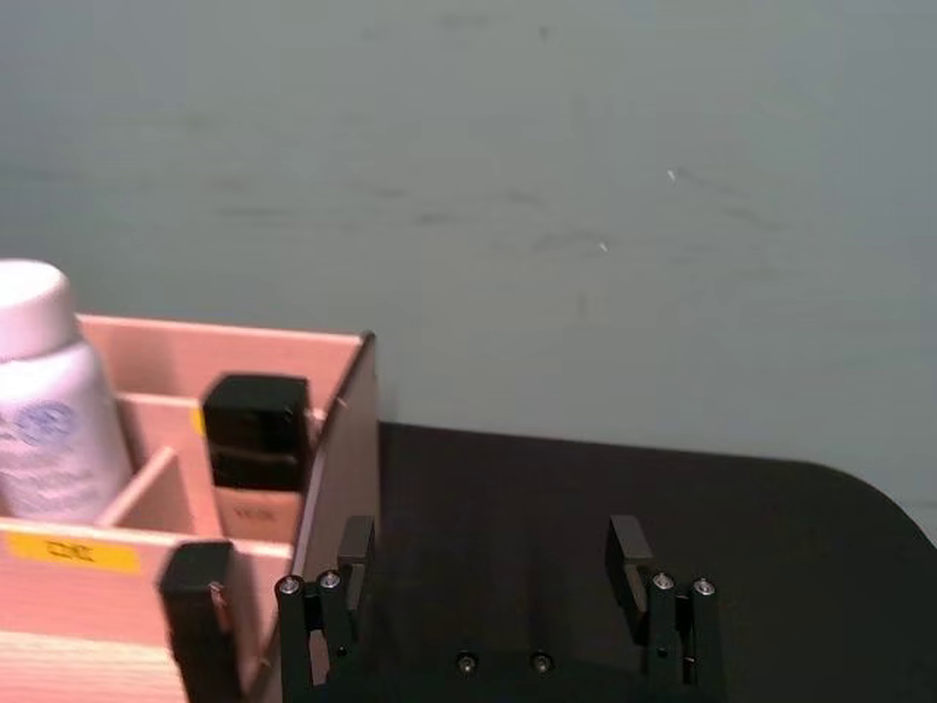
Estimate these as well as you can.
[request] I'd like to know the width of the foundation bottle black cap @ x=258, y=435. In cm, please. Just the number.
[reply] 3.9
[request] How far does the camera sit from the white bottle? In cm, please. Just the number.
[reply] 21.7
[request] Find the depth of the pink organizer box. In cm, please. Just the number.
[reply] 22.8
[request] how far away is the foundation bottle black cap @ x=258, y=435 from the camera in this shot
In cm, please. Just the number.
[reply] 22.0
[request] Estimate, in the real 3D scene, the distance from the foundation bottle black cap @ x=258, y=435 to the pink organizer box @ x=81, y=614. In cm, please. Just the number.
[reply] 10.5
